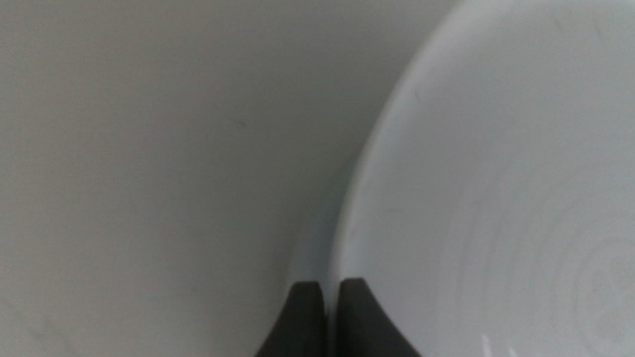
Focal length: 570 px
Operator: What depth would a depth sensor at the camera report for the white bowl near [543, 206] in centimeters?
Robot: 14.6
Operator: What depth would a depth sensor at the camera report for the pale grey bowl near [314, 234] in centimeters?
Robot: 22.7
Operator: What depth would a depth sensor at the camera report for the spot at [567, 265] in centimeters?
Robot: 14.7
Operator: What depth would a depth sensor at the camera report for the spot at [306, 177] in centimeters?
Robot: 23.1
Operator: What depth would a depth sensor at the camera report for the spot at [184, 118] in centimeters?
Robot: 22.1
Operator: What depth would a depth sensor at the camera report for the spot at [410, 199] in centimeters?
Robot: 13.9
Operator: Is distance camera to the spot at [3, 42] smaller than 40 cm? Reply YES or NO.
Robot: YES.
Operator: Give me the depth of the spot at [319, 71]. In centimeters, please.
Robot: 24.2
